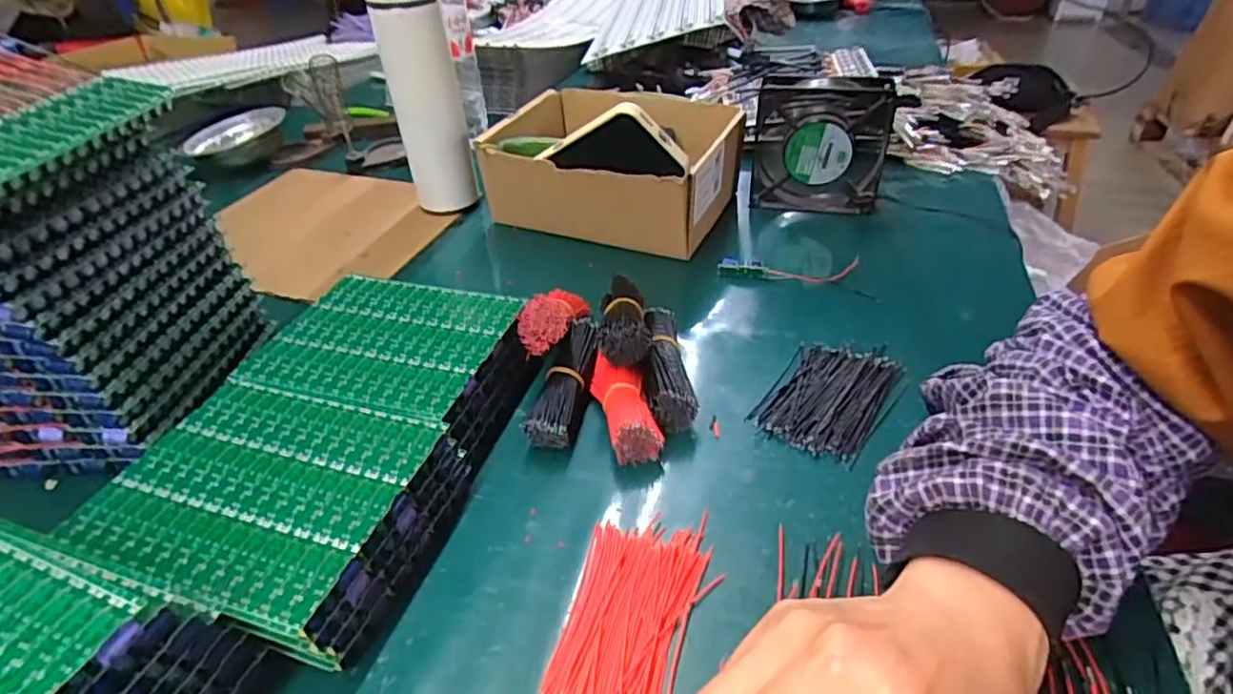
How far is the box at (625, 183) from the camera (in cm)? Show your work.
Opposite edges: (476, 141), (736, 187)
Real size: about 26.5 cm
Apparent size = sqrt((736 - 476)^2 + (187 - 141)^2) = 264 px
Focal length: about 630 px
Distance from the camera = focal length * real size / apparent size = 630 * 26.5 / 264 = 63.2 cm
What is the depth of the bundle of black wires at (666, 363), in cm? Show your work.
Opposite edges: (646, 309), (681, 433)
Real size: about 8.9 cm
Apparent size = sqrt((681 - 646)^2 + (433 - 309)^2) = 129 px
Distance from the camera = focal length * real size / apparent size = 630 * 8.9 / 129 = 43.5 cm
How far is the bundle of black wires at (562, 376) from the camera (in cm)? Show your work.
Opposite edges: (591, 317), (536, 447)
Real size: about 9.6 cm
Apparent size = sqrt((591 - 536)^2 + (447 - 317)^2) = 141 px
Distance from the camera = focal length * real size / apparent size = 630 * 9.6 / 141 = 42.9 cm
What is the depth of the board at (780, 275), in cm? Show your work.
Opposite edges: (717, 271), (874, 297)
Real size: about 13.8 cm
Apparent size = sqrt((874 - 717)^2 + (297 - 271)^2) = 159 px
Distance from the camera = focal length * real size / apparent size = 630 * 13.8 / 159 = 54.7 cm
